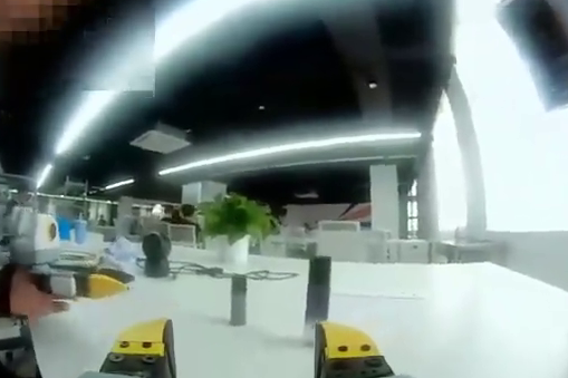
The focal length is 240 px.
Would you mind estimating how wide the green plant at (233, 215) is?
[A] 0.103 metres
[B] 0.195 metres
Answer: [B] 0.195 metres
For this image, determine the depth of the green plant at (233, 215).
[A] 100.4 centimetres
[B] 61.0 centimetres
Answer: [A] 100.4 centimetres
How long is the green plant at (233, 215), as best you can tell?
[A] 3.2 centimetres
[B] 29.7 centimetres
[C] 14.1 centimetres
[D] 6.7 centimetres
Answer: [B] 29.7 centimetres
